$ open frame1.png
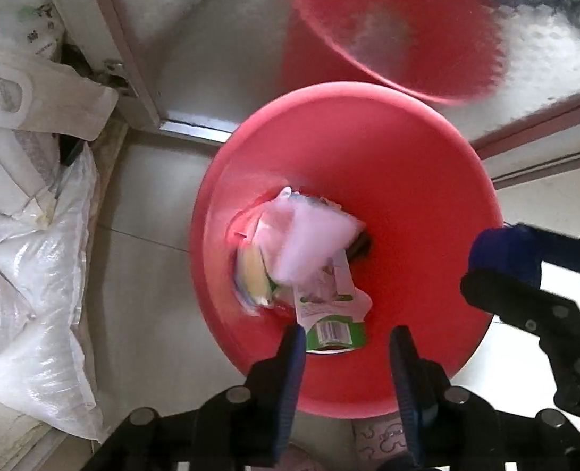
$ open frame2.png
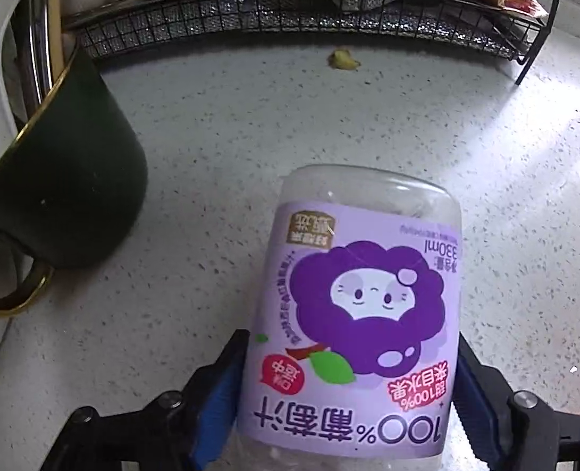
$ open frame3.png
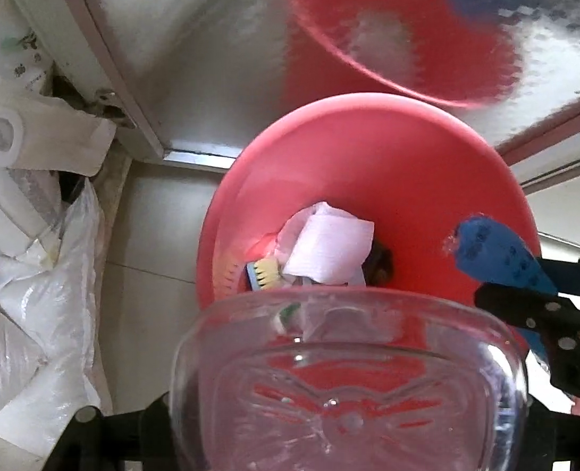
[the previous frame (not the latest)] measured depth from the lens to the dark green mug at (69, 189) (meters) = 0.114
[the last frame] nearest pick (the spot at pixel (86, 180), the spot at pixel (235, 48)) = spot at pixel (235, 48)
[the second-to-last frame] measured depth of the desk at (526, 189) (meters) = 0.152
